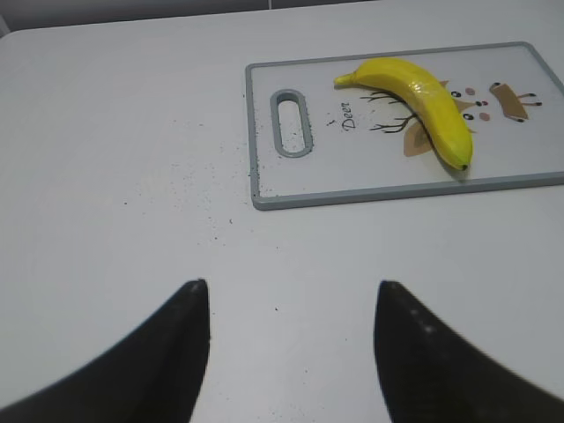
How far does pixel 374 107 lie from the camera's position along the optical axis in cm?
49.1

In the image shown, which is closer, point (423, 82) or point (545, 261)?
point (545, 261)

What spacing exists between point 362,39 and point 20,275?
48.1 centimetres

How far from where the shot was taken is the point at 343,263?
1.224 ft

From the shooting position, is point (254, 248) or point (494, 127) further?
point (494, 127)

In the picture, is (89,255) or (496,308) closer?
(496,308)

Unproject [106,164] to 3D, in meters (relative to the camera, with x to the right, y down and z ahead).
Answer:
(-0.192, -0.037, 0.469)

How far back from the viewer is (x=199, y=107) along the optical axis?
0.520 metres

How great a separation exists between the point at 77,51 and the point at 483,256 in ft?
1.911

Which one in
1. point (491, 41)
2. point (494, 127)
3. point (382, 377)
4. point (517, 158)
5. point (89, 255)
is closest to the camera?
point (382, 377)

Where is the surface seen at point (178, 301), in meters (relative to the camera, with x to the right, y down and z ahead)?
(-0.025, 0.024, 0.102)

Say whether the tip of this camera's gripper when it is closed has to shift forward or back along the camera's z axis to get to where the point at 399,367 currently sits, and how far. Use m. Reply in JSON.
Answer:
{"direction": "back", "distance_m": 0.022}

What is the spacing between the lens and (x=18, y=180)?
463 millimetres

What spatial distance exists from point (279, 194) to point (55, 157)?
258 millimetres

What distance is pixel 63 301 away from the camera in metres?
0.368

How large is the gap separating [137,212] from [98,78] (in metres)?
0.245

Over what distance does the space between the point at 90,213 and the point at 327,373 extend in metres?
0.272

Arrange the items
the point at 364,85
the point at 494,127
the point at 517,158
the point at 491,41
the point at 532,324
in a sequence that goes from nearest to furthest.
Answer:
the point at 532,324 < the point at 517,158 < the point at 494,127 < the point at 364,85 < the point at 491,41

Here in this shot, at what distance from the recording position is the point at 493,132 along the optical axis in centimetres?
45.2

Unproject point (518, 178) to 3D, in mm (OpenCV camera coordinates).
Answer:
(221, -19, 411)

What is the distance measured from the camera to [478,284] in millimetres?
352

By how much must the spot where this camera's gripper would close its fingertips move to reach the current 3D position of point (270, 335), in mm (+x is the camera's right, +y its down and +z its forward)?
(-13, 74, 218)

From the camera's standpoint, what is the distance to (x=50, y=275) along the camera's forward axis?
38.6cm

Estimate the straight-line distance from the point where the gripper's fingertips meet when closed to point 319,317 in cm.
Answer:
23.4

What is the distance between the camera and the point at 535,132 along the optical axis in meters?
0.448

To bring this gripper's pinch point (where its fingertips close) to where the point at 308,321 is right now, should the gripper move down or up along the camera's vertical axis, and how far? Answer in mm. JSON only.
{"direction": "down", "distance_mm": 65}

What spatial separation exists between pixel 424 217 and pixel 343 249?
0.083 m
